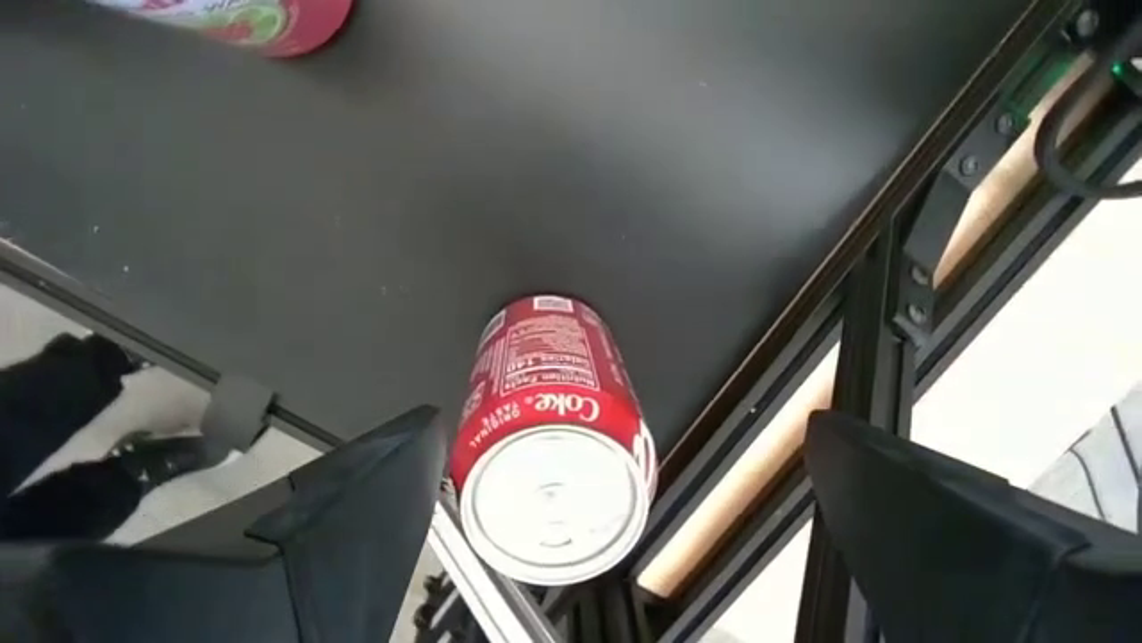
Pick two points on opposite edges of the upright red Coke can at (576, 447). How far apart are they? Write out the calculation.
True size: about 6.2 cm
Edge pixels: (462, 418), (655, 467)
Size in pixels = sqrt((655 - 462)^2 + (467 - 418)^2) = 199 px
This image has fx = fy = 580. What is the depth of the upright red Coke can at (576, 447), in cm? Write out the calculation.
Depth = focal length * true size / size in pixels = 580 * 6.2 / 199 = 18.1 cm
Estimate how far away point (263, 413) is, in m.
0.289
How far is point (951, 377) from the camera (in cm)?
29.6
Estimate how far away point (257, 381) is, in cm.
28.4
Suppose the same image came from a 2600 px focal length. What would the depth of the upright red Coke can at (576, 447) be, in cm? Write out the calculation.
Depth = focal length * true size / size in pixels = 2600 * 6.2 / 199 = 81.0 cm
